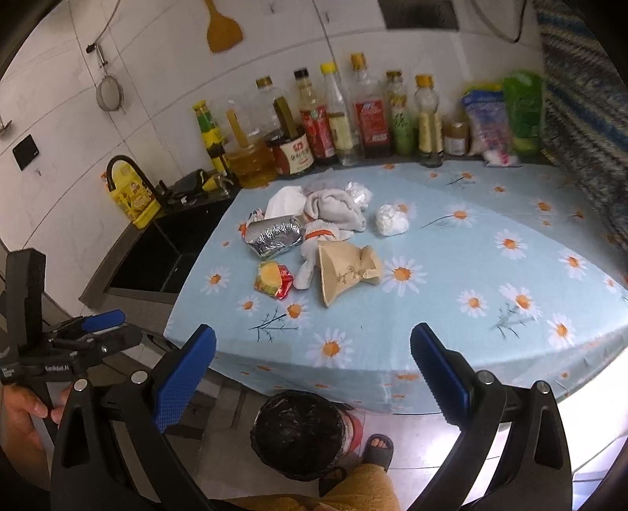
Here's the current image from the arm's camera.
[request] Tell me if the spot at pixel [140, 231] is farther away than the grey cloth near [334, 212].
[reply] Yes
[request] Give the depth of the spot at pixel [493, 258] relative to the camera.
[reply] 10.4 inches
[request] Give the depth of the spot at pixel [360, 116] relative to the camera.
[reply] 17.7 inches
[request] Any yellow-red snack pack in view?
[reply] Yes
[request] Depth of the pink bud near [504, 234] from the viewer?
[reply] Pink bud not found
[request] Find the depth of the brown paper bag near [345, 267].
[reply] 10.4 inches
